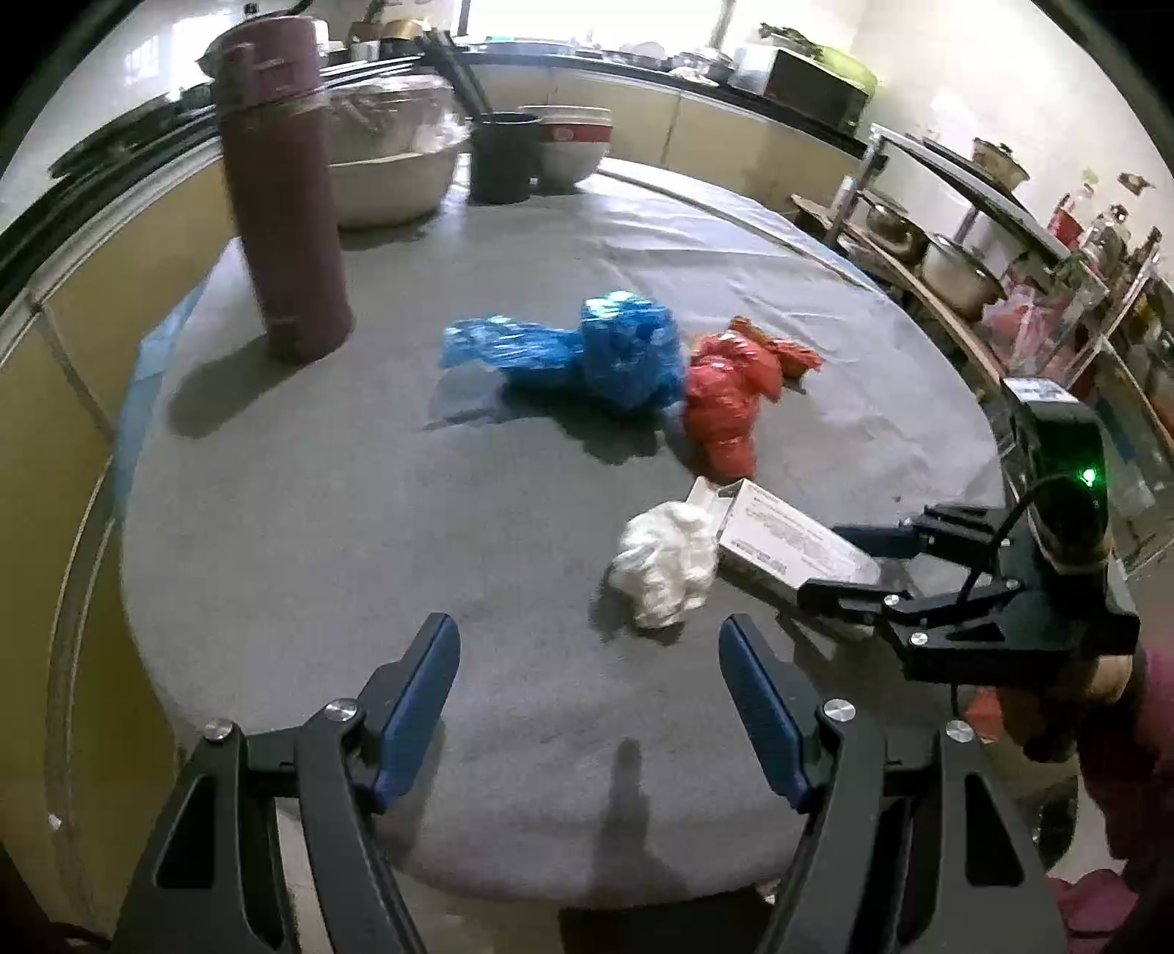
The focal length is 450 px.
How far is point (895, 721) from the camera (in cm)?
17.8
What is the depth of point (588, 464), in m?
0.228
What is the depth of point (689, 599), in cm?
18.4
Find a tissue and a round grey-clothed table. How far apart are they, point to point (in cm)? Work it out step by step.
Tissue: at (665, 566), depth ≈ 18.0 cm
Round grey-clothed table: at (353, 529), depth ≈ 18.7 cm
Offset across the image ≈ 13.9 cm
Depth offset = 18.7 - 18.0 = 0.7 cm
Distance = √(offset across the image² + depth offset²) = √(13.9² + 0.7²) = 13.9 cm
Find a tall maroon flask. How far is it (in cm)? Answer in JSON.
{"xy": [283, 184], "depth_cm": 14.5}
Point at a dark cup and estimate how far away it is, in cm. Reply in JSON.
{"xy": [503, 158], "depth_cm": 36.1}
